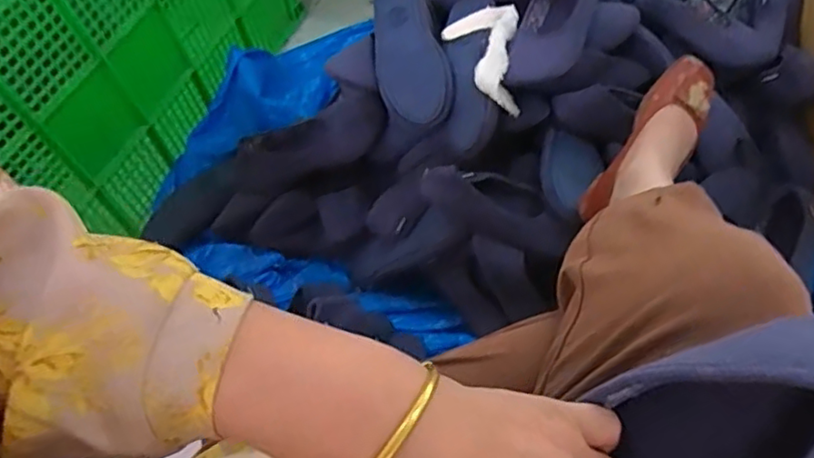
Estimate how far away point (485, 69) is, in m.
0.845
